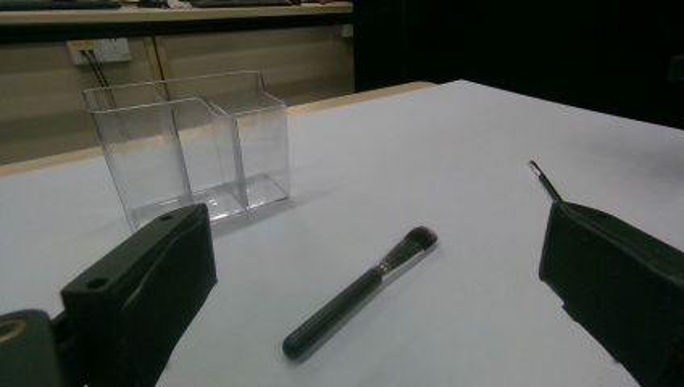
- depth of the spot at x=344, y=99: 25.8 inches
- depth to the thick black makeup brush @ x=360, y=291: 8.2 inches
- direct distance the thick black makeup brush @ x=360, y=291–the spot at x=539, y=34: 43.7 inches
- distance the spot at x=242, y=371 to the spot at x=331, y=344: 1.8 inches
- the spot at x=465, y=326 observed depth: 7.8 inches
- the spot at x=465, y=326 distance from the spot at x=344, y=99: 20.7 inches
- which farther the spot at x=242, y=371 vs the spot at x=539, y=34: The spot at x=539, y=34
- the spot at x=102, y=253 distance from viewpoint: 9.6 inches
